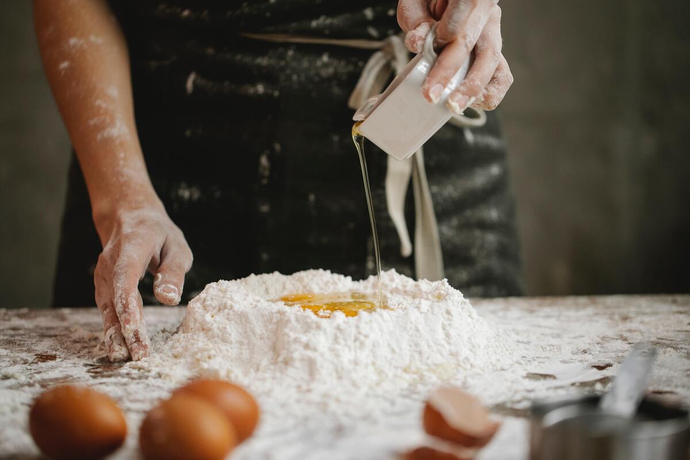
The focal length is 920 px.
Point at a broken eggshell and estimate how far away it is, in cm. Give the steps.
Position in the image: (458, 418)
Opposite edges: (426, 403), (493, 434)
Span in the image = √((493 - 426)² + (434 - 403)²) = 74 px
Actual span ≈ 4.7 cm
Depth = focal length × actual span / span in the image = 920 × 4.7 / 74 = 58.4 cm
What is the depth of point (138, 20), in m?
1.02
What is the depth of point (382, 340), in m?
0.71
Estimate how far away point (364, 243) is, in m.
1.05
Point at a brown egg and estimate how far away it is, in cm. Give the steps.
Position in the image: (227, 403)
Opposite edges: (194, 380), (257, 422)
Span in the image = √((257 - 194)² + (422 - 380)²) = 76 px
Actual span ≈ 4.9 cm
Depth = focal length × actual span / span in the image = 920 × 4.9 / 76 = 59.3 cm
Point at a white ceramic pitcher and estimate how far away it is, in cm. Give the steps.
Position in the image: (407, 107)
Opposite edges: (379, 147), (435, 27)
Span in the image = √((435 - 379)² + (147 - 27)²) = 132 px
Actual span ≈ 10.5 cm
Depth = focal length × actual span / span in the image = 920 × 10.5 / 132 = 73.2 cm
